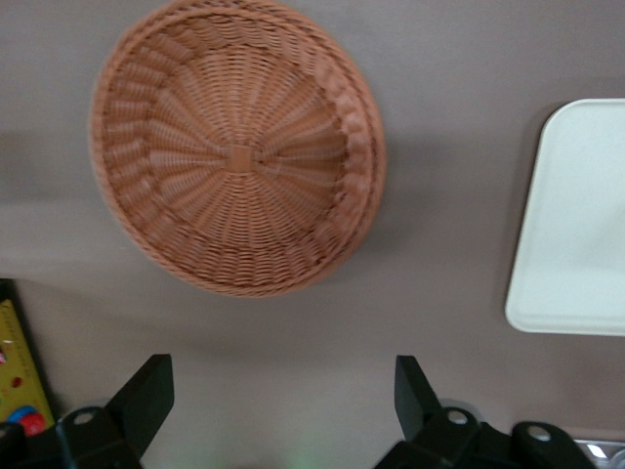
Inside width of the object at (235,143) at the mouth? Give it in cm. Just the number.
27

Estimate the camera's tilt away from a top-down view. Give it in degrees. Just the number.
22

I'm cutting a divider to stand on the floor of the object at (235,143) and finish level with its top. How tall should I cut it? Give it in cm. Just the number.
5

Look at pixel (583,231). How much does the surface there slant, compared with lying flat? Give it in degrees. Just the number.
1

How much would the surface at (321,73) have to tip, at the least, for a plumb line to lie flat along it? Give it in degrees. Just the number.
34

